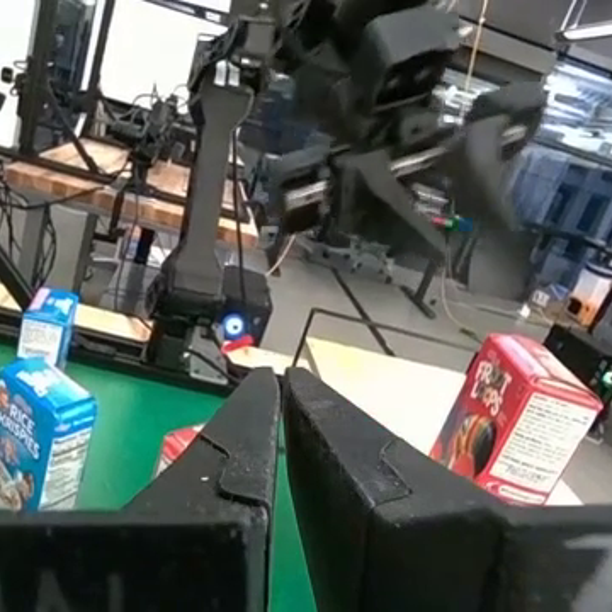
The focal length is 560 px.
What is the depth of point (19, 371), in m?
0.421
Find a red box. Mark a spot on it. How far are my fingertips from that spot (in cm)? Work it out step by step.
Where the fingertips would meet: pixel (291, 396), depth ≈ 10.9 cm
Red box: pixel (519, 422), depth ≈ 30.4 cm
Ahead = object depth − fingertip depth = 30.4 − 10.9 = 19.5 cm
Right of the fingertips ≈ 14.5 cm
Down from the fingertips ≈ 4.8 cm
Straight-line distance = √(ahead² + right² + down²) = √(19.5² + 14.5² + 4.8²) = 24.8 cm
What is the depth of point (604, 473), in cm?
277.4
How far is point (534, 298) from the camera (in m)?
4.834
